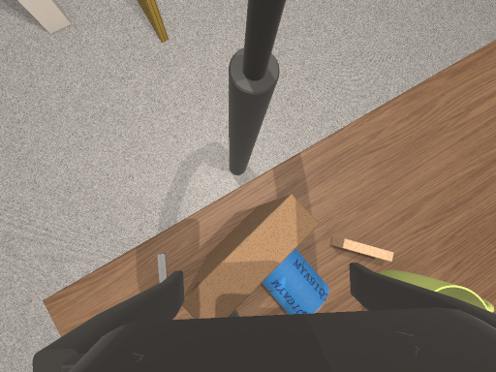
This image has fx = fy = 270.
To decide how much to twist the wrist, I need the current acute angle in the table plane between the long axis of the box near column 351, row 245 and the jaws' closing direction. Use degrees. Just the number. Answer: 18
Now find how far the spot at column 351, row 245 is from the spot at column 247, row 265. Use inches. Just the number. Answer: 10.6
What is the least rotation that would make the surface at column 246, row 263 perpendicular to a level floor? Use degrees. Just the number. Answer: 90
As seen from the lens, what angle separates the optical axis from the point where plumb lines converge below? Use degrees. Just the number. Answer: 8
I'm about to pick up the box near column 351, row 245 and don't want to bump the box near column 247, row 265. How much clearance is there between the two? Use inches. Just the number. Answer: 4.4
